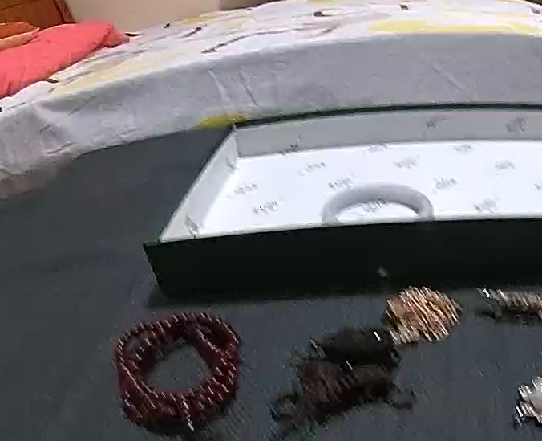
What depth does the camera see the point at [198, 278] at, in mm?

265 millimetres.

Distance of the point at [252, 266] relative to the point at [384, 65], in mm?

433 millimetres.

Of the two, the point at [433, 168] and the point at [540, 287], which one is farther back?

The point at [433, 168].

